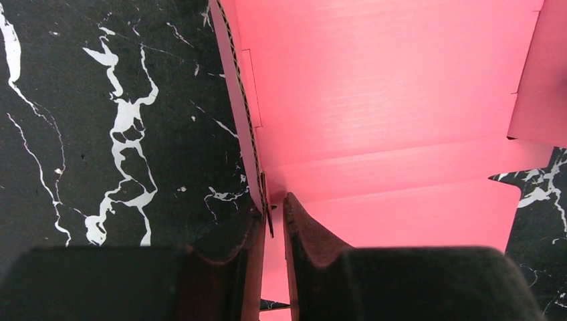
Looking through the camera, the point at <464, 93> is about 13.5 cm away.
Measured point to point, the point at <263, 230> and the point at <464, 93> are 11.4 cm apart.
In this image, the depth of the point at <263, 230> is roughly 13.4 cm.
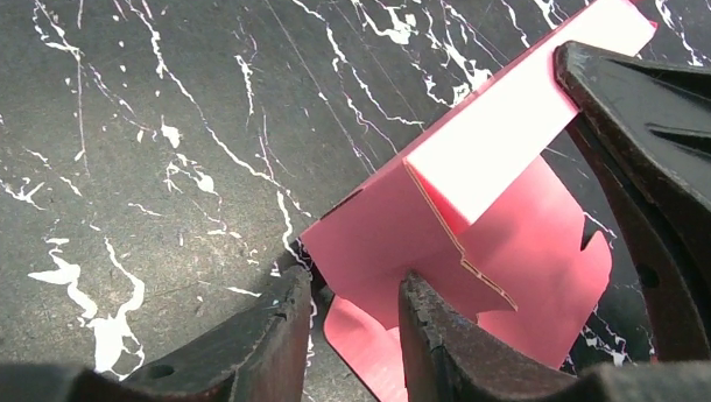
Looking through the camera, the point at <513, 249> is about 24.5 cm away.
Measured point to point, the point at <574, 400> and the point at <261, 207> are 16.8 cm apart.
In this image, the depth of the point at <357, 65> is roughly 24.3 cm.
